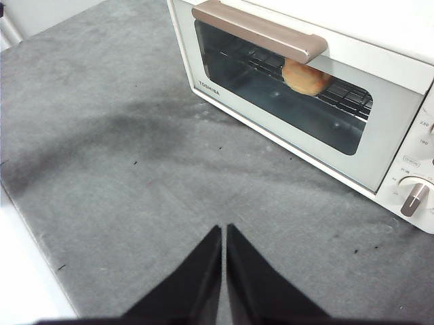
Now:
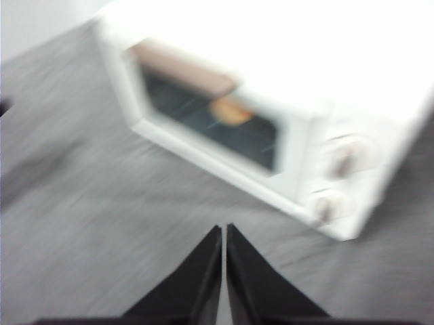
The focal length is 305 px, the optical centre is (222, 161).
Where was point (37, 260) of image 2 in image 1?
[99, 216]
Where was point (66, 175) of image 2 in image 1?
[127, 135]
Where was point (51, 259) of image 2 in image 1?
[113, 217]
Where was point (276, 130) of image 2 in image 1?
[370, 101]
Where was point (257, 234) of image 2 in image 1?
[323, 215]
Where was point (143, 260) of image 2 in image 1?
[201, 228]
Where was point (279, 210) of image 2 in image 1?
[349, 191]
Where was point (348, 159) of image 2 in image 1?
out of view
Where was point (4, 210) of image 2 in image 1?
[68, 165]
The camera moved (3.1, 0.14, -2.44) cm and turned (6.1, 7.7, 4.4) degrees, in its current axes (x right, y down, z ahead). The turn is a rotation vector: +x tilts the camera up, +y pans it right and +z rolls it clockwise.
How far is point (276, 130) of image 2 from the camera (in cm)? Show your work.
In image 1: (370, 101)
Lens distortion: small
Corrected for the turn = (370, 101) rotated by (-6.1, -7.7, -4.4) degrees = (317, 128)
Disparity in x = 317 − 276 = 41 px
Pixels from centre = 317 − 222 = 95 px
Depth = (focal length × move right − pixels from centre × move ahead) ÷ disparity = (305 × 3.1 − 95 × (-2.44)) ÷ 41 = (945.5 − (-231.8)) ÷ 41 = 1177.3 ÷ 41 = 28.7 cm
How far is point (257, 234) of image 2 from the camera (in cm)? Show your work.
In image 1: (323, 215)
Lens distortion: small
Corrected for the turn = (323, 215) rotated by (-6.1, -7.7, -4.4) degrees = (286, 240)
Disparity in x = 286 − 257 = 29 px
Pixels from centre = 286 − 222 = 64 px
Depth = (focal length × move right − pixels from centre × move ahead) ÷ disparity = (305 × 3.1 − 64 × (-2.44)) ÷ 29 = (945.5 − (-156.16)) ÷ 29 = 1101.66 ÷ 29 = 38.0 cm
